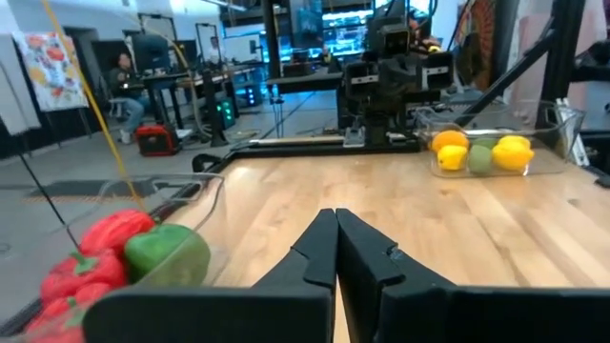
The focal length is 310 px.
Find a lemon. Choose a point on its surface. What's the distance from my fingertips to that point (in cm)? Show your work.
Where the fingertips would meet: at (336, 228), depth ≈ 11.0 cm
Lemon: at (452, 153), depth ≈ 58.8 cm
Ahead = object depth - fingertip depth = 58.8 - 11.0 = 47.8 cm
Right of the fingertips ≈ 26.6 cm
Down from the fingertips ≈ -5.9 cm
Total distance = √(ahead² + right² + down²) = √(47.8² + 26.6² + (-5.9)²) = 55.0 cm
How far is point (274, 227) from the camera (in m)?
0.474
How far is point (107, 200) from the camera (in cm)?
41.6
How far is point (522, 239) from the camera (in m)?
0.379
